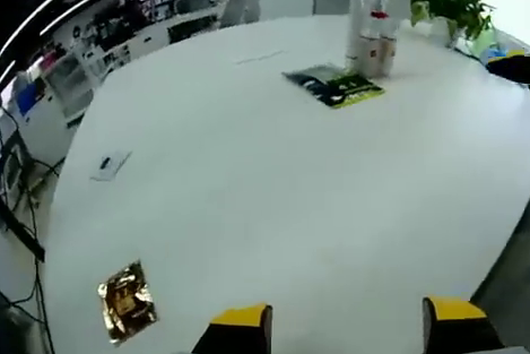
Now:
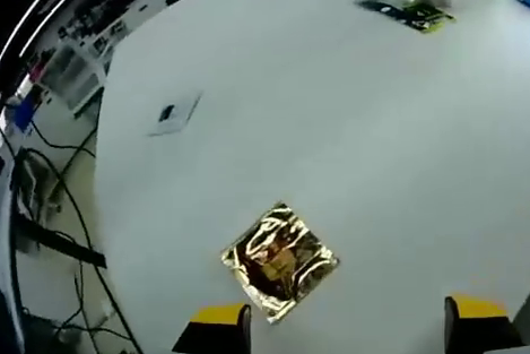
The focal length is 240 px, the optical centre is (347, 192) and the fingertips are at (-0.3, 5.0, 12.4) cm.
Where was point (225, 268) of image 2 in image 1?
[99, 297]
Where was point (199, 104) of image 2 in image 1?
[126, 163]
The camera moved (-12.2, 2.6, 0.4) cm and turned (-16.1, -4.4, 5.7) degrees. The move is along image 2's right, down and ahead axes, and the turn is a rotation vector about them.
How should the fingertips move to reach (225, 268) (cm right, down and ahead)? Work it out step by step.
In image 1: (99, 297)
Lens distortion: too large to triangulate
Depth by eye ≈ 15.0 cm
Right of the camera ≈ -8.8 cm
Down from the camera ≈ 5.5 cm
Offset = (right, down, depth) - fingertips = (-8.8, 5.5, 15.0) - (-0.3, 5.0, 12.4) = (-8.5, 0.5, 2.6) cm
Between the fingers? no
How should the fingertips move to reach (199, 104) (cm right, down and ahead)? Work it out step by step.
In image 1: (126, 163)
Lens distortion: too large to triangulate
Depth by eye ≈ 22.0 cm
Right of the camera ≈ -16.7 cm
Down from the camera ≈ -9.9 cm
Offset = (right, down, depth) - fingertips = (-16.7, -9.9, 22.0) - (-0.3, 5.0, 12.4) = (-16.4, -14.9, 9.6) cm
Between the fingers? no
